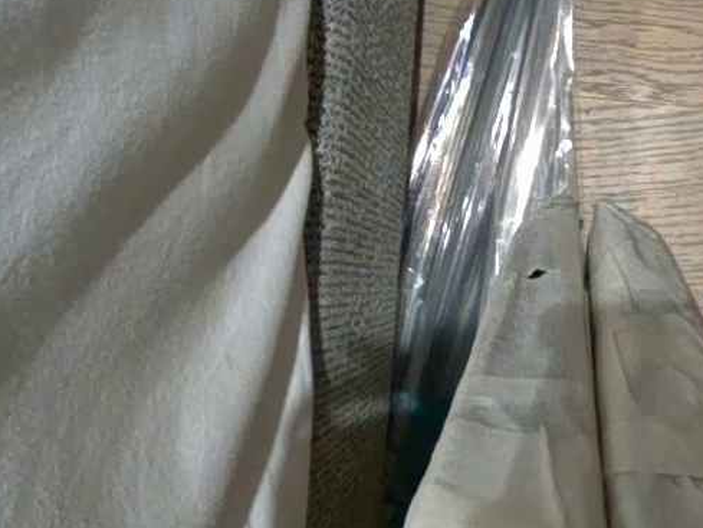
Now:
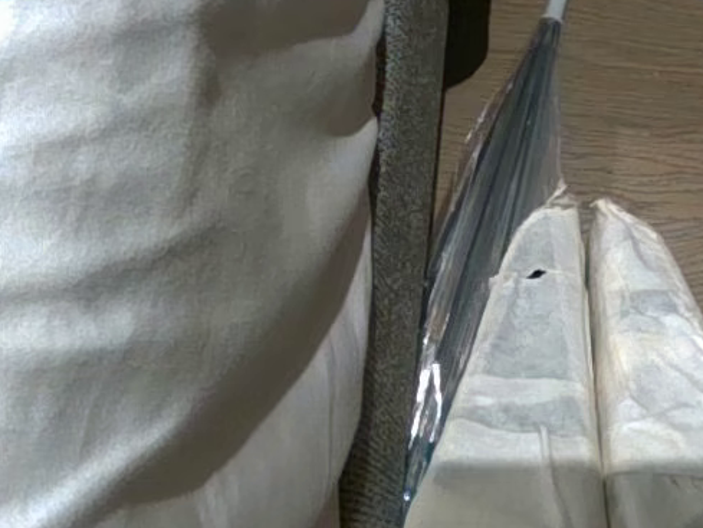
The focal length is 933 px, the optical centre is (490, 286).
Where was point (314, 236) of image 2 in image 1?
[193, 508]
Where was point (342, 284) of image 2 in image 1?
[260, 468]
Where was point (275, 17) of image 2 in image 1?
[61, 281]
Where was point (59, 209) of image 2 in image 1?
out of view
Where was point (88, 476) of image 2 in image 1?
out of view
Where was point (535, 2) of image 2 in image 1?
out of view
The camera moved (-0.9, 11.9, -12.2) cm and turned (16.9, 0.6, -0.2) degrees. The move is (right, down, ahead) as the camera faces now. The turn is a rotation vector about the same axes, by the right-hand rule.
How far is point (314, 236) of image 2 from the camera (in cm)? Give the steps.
Same point in image 1: (193, 508)
Lens distortion: small
Corrected for the turn = (193, 508) rotated by (-16.9, -0.6, 0.2) degrees = (142, 831)
Shift in y = 831 − 236 = 595 px
Pixels from centre = 831 − 286 = 545 px
Depth = (focal length × move down − pixels from centre × move ahead) / shift = (933 × 11.9 − 545 × (-12.2)) / 595 = (11102.7 − (-6649)) / 595 = 17751.7 / 595 = 29.8 cm
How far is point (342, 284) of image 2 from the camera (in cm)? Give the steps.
Same point in image 1: (260, 468)
Lens distortion: small
Corrected for the turn = (260, 468) rotated by (-16.9, -0.6, 0.2) degrees = (222, 781)
Shift in y = 781 − 284 = 497 px
Pixels from centre = 781 − 286 = 495 px
Depth = (focal length × move down − pixels from centre × move ahead) / shift = (933 × 11.9 − 495 × (-12.2)) / 497 = (11102.7 − (-6039)) / 497 = 17141.7 / 497 = 34.5 cm
